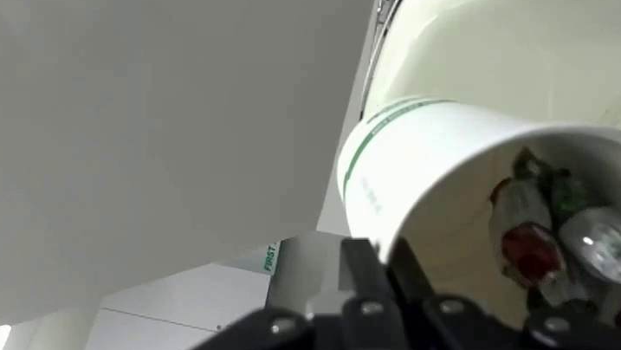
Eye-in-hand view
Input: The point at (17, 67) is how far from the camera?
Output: 683 mm
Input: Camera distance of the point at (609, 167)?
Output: 188 mm
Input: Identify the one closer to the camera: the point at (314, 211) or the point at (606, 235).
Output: the point at (606, 235)
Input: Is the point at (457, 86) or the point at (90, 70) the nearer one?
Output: the point at (457, 86)
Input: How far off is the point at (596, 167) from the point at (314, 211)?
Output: 1069 mm
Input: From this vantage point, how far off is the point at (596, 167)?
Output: 193 mm
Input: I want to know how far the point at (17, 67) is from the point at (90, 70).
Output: 82 mm
